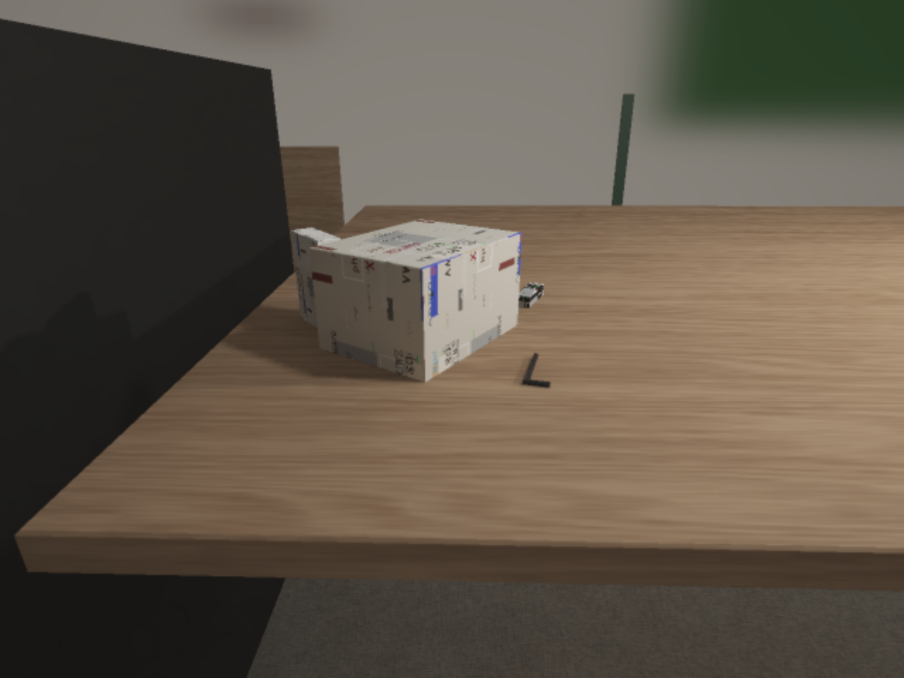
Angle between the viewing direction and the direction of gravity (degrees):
67
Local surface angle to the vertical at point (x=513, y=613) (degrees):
90
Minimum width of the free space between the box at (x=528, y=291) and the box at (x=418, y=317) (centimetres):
5.3
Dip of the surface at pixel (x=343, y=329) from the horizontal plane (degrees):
90
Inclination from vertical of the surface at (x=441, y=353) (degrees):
0
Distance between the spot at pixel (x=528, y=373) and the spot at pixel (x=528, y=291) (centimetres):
19.9
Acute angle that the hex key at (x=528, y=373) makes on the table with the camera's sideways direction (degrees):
74
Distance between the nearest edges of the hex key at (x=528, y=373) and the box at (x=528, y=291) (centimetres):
13.5
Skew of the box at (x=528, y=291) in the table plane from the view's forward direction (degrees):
26
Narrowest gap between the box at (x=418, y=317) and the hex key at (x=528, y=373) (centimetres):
5.0
